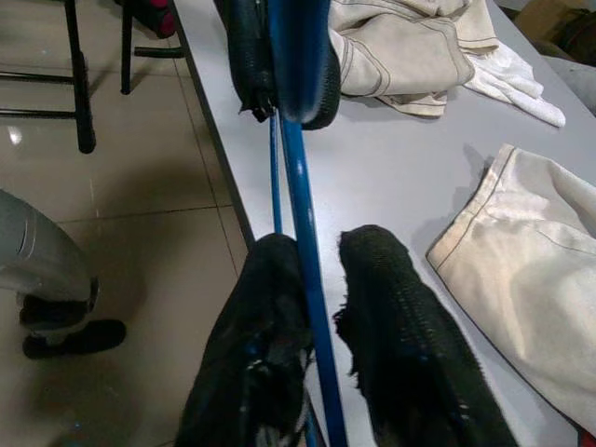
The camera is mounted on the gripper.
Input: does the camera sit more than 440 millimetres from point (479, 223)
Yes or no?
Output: No.
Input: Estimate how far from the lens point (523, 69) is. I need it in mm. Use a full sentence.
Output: From the lens, point (523, 69) is about 566 millimetres away.
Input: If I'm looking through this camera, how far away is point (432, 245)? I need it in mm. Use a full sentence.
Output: The distance between the lens and point (432, 245) is 302 millimetres.
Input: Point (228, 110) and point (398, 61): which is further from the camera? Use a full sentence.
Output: Of point (228, 110) and point (398, 61), the more remote from the camera is point (398, 61).
